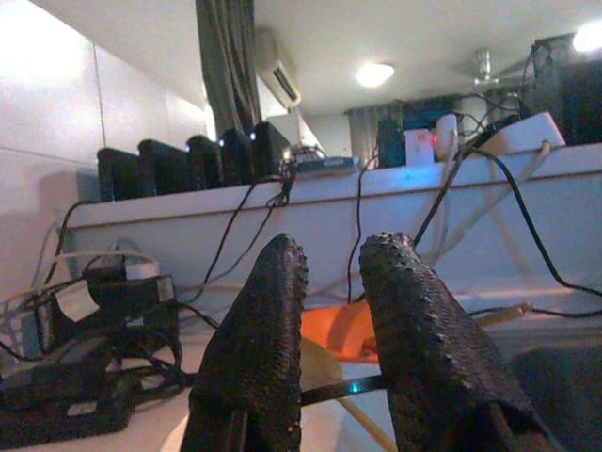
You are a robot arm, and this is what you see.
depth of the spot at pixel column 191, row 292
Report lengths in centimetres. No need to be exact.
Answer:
62 centimetres
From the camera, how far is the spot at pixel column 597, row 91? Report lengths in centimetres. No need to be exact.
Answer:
59 centimetres
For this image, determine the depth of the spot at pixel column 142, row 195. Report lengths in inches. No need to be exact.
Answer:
27 inches
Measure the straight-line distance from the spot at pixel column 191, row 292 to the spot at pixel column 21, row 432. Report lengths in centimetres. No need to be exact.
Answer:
30 centimetres
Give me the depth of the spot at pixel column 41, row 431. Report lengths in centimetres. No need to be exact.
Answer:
34 centimetres
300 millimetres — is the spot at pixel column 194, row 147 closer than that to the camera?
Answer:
Nope
